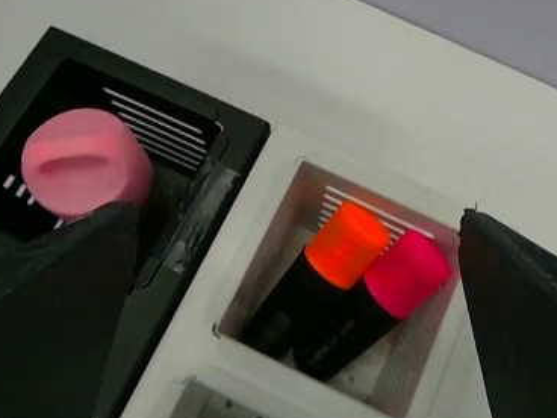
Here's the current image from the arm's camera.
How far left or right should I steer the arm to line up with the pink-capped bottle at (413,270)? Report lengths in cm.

right by 4.4 cm

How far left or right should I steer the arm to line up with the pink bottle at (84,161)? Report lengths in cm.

left by 7.8 cm

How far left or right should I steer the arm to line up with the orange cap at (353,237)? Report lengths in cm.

right by 2.0 cm

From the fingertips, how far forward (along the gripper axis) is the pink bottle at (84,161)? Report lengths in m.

0.050 m

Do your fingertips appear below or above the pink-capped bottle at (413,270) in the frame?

above

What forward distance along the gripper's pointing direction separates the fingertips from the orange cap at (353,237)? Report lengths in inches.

1.9 in

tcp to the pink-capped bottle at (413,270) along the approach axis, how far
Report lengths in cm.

3.5 cm

